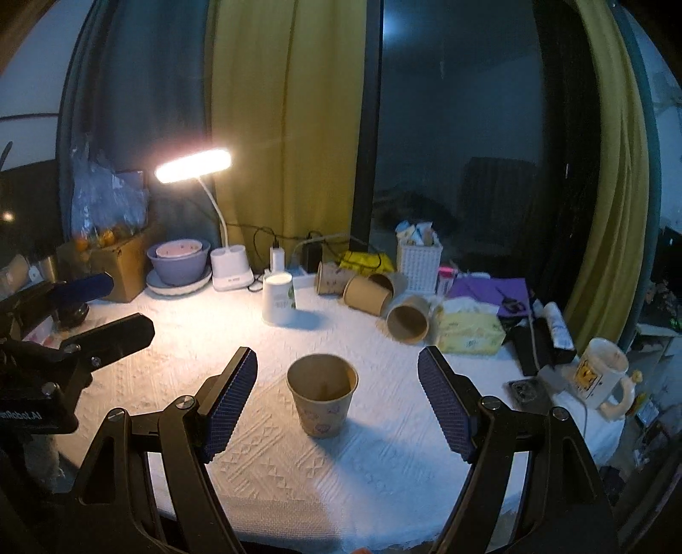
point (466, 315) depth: 40.9 centimetres
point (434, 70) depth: 63.4 centimetres
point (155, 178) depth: 55.3 centimetres
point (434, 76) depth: 64.3 centimetres
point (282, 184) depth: 58.4 centimetres
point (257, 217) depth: 61.1 centimetres
